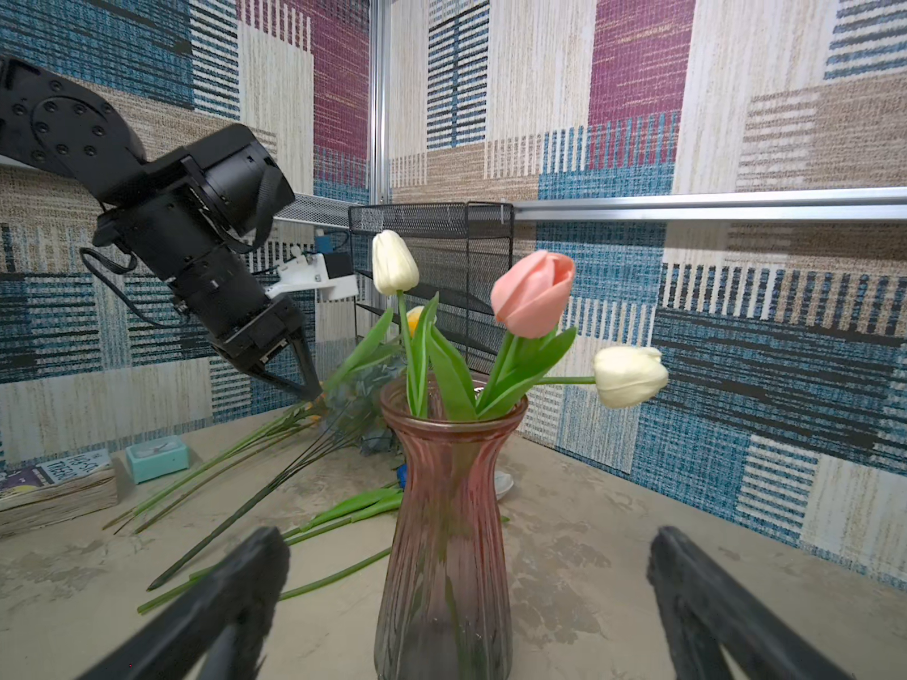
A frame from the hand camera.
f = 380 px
Operator: Which side of the white tulip near (x=630, y=372) do I nudge, left or right, so it ends up farther from the middle of the image?
Robot: left
Operator: Which side of the white tulip near (x=630, y=372) is its near side to the gripper, right or left, as the camera sees it?
Robot: left
